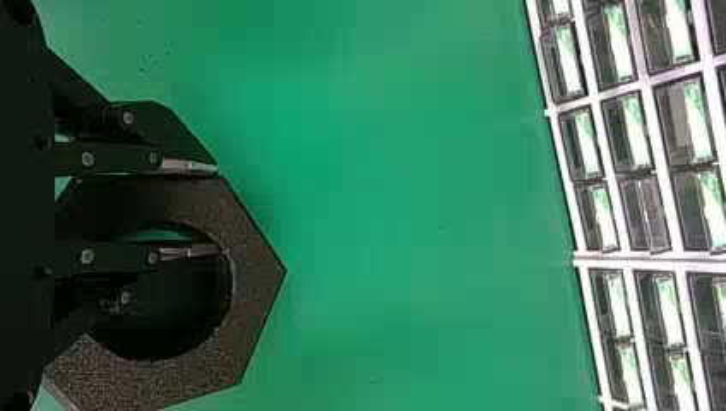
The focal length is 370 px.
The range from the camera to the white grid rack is 33 cm.
